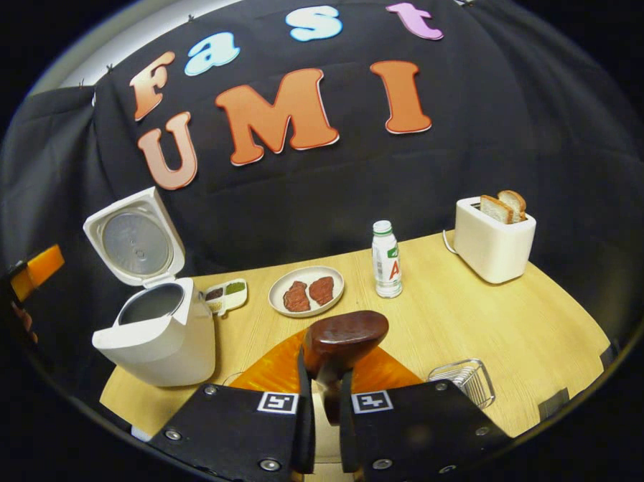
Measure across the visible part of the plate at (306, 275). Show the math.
Physical size ≈ 20.7 cm
Edges: (269, 301), (344, 282)
Apparent size = sqrt((344 - 269)^2 + (301 - 282)^2) = 77 px
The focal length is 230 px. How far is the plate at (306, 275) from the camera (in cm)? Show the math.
Distance from the camera = focal length * physical size / apparent size = 230 * 20.7 / 77 = 61.8 cm
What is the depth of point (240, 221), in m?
0.814
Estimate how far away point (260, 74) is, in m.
0.577
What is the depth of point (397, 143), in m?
0.687
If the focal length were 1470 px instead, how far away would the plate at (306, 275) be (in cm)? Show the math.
Distance from the camera = focal length * physical size / apparent size = 1470 * 20.7 / 77 = 395.2 cm
